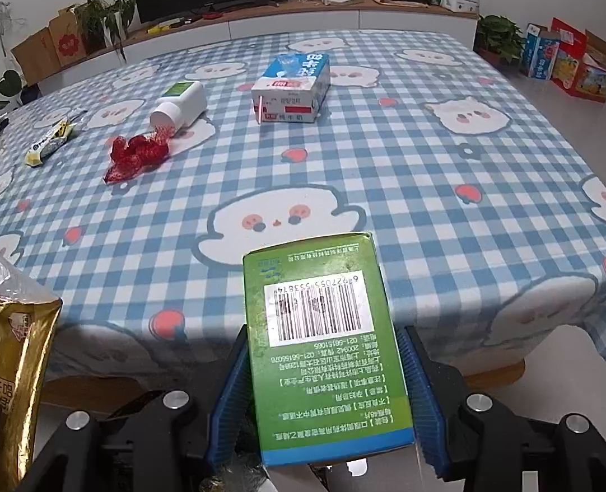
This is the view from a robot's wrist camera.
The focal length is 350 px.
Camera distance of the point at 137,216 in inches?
11.1
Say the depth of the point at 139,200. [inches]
11.6
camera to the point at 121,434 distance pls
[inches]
2.6
